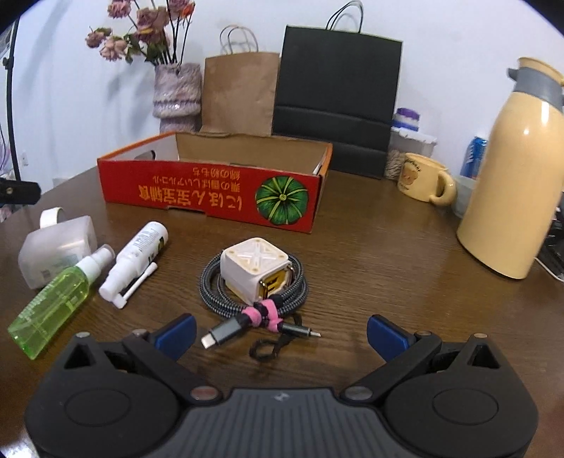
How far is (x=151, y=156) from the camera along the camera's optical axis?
429 millimetres

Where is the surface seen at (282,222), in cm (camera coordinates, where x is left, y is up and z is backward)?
(0.0, 3.7, -29.8)

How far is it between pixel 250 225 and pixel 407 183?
338 mm

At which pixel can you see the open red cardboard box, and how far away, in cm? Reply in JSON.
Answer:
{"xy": [212, 192], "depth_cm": 29.4}

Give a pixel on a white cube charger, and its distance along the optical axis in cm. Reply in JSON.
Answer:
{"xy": [256, 269], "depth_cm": 18.9}

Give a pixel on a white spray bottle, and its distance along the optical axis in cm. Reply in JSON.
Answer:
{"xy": [135, 258], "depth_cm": 19.9}

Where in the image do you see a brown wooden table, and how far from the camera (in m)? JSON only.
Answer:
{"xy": [370, 247], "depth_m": 0.293}

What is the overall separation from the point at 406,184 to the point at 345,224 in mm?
229

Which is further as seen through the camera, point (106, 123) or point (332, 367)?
point (106, 123)

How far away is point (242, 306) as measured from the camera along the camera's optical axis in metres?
0.186

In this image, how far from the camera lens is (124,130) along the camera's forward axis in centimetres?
71.7

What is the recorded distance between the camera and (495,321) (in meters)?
0.201

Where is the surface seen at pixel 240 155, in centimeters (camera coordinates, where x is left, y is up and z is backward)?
(8.3, 19.5, -48.7)

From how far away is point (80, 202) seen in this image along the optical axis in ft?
1.113

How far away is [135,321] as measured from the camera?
0.175m

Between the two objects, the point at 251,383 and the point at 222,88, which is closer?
the point at 251,383

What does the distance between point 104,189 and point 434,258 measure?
1.556 feet

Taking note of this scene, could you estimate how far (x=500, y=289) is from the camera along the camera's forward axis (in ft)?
0.809

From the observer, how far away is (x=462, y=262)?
0.942 feet

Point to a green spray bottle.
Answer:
(53, 302)

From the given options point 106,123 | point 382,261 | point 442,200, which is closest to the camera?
point 382,261

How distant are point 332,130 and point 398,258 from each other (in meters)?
0.350
